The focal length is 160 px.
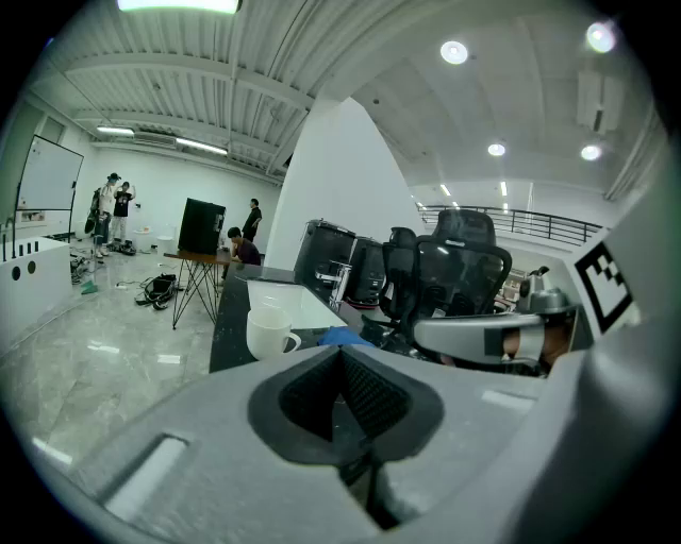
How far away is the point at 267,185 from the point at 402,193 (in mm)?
3747

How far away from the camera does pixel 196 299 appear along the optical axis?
171.4 cm

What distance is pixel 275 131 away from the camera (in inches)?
90.93

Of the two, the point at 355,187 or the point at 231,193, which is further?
the point at 231,193

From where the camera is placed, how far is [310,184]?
1552mm

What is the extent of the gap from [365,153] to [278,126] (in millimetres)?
1647

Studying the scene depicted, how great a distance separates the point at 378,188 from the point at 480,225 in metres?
2.29

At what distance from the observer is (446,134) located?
243.3 cm

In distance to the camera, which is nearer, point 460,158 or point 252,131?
point 252,131

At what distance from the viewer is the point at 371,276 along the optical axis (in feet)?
7.66

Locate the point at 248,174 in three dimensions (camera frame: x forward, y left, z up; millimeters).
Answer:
(3691, 2533, 2616)

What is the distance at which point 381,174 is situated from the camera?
102.75 inches

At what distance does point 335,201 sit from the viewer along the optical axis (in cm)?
187.5

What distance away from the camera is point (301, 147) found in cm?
137.2

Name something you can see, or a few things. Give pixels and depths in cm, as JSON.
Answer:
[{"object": "cloth", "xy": [341, 337], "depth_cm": 37.4}, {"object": "mug", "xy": [271, 333], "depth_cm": 23.7}]

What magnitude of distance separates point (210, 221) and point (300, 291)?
1.26 m

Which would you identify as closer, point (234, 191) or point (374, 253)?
point (374, 253)

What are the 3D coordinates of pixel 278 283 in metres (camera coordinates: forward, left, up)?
(0.776, 0.313, -0.070)
